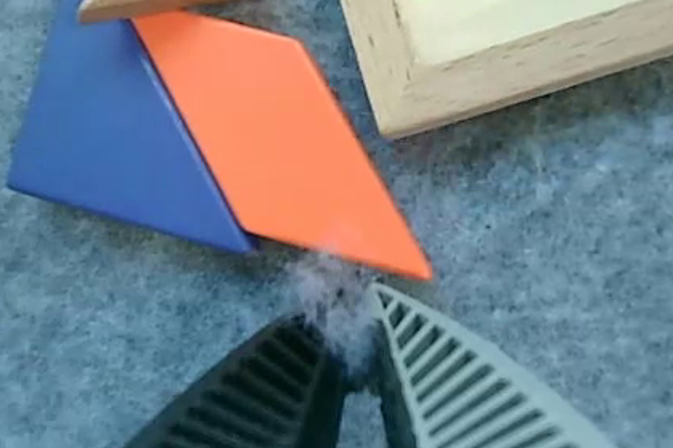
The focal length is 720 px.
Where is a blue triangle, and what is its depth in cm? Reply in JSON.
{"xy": [105, 145], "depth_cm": 12.9}
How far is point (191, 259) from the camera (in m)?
0.137
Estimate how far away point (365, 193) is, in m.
0.125
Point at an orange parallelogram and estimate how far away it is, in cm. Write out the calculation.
Location: (297, 177)
Endpoints: (218, 185), (342, 114)
Size in the image = sqrt((342 - 218)^2 + (185 - 114)^2) = 143 px
True size ≈ 2.5 cm
Distance from the camera = focal length * true size / size in the image = 720 * 2.5 / 143 = 12.6 cm
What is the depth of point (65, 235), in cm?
14.0
